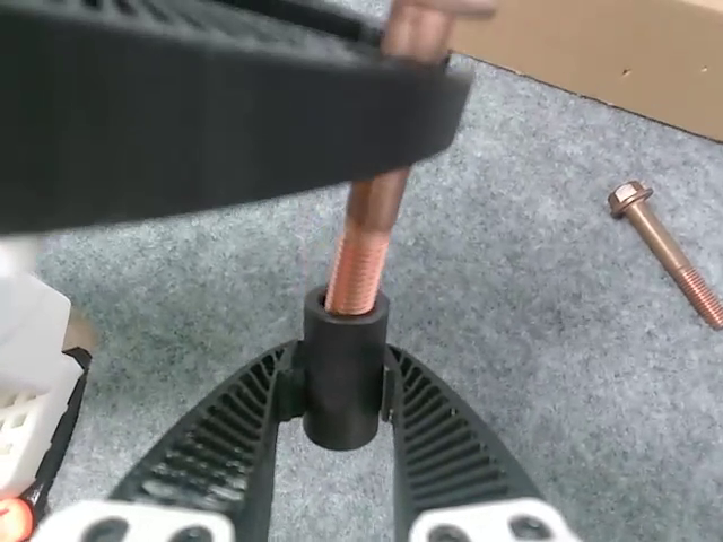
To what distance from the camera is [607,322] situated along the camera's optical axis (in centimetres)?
23.0

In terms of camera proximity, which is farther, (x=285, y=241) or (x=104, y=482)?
(x=285, y=241)

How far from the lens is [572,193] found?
0.256 metres

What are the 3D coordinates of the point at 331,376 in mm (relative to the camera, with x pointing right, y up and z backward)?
(-9, -23, -111)

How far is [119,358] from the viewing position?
22.7 cm

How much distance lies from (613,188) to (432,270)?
0.103m

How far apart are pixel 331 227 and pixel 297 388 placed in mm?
146

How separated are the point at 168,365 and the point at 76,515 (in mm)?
163

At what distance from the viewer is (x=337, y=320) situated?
106 mm

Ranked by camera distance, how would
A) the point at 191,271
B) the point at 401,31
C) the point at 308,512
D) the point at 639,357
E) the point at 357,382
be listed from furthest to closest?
the point at 191,271, the point at 639,357, the point at 308,512, the point at 357,382, the point at 401,31

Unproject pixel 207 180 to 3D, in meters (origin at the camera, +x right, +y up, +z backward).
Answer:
(-0.017, 0.009, -0.053)

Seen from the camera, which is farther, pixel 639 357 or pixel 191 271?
pixel 191 271

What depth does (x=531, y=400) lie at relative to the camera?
0.217 m

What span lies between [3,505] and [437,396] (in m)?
0.188

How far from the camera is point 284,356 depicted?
0.388 ft

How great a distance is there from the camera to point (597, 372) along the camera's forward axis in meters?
0.221

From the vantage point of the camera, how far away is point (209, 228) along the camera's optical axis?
9.98 inches

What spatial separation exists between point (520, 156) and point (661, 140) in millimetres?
75

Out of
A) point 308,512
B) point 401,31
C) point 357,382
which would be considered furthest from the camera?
point 308,512

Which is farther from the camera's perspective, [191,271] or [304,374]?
[191,271]

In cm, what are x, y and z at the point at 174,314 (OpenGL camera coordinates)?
(-9.1, -2.0, -23.5)

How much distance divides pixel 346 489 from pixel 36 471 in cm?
12.1

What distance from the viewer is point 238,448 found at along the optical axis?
9.1 cm
